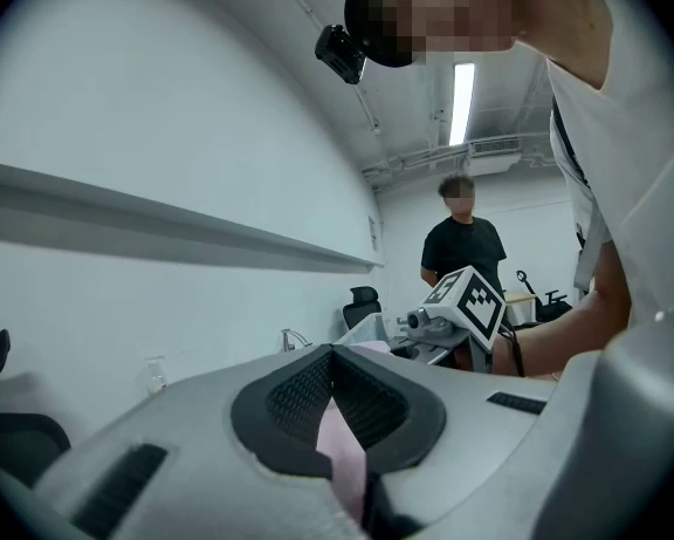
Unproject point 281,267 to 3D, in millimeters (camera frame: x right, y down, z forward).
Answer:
(-348, -12, 1075)

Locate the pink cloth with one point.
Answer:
(342,453)

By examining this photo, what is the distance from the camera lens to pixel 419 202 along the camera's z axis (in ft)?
10.283

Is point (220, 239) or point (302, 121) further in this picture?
point (302, 121)

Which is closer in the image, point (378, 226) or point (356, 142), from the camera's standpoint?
point (356, 142)

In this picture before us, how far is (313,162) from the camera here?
125.1 cm

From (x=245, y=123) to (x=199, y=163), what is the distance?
39.7 centimetres

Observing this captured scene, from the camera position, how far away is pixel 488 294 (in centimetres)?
15.6

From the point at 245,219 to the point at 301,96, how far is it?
149.6 cm

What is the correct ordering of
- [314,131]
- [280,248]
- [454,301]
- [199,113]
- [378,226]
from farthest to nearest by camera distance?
1. [378,226]
2. [314,131]
3. [280,248]
4. [199,113]
5. [454,301]

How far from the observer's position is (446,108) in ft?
5.430

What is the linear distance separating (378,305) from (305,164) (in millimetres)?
1478

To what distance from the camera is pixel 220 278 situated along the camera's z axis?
0.700 meters

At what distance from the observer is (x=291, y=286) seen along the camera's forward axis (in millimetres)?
1143

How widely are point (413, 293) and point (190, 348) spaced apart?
10.725 feet

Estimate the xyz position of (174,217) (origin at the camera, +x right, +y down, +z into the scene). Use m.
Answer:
(-0.586, -0.181, 0.481)

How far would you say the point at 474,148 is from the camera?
198.9 cm

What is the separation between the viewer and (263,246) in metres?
0.958
